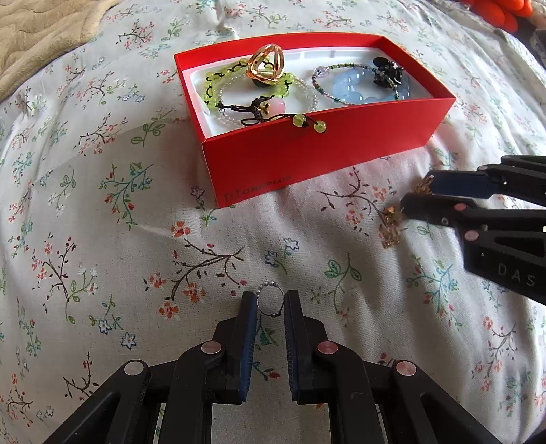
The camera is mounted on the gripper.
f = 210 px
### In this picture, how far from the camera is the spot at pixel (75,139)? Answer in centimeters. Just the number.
16.2

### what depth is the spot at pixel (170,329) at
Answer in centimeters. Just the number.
11.3

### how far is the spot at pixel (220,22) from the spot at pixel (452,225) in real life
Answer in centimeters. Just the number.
32.5

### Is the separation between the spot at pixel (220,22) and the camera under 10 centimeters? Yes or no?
no

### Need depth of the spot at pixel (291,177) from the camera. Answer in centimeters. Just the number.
14.4

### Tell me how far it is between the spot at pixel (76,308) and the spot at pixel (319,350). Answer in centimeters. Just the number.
14.2

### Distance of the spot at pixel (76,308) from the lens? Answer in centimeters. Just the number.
11.1

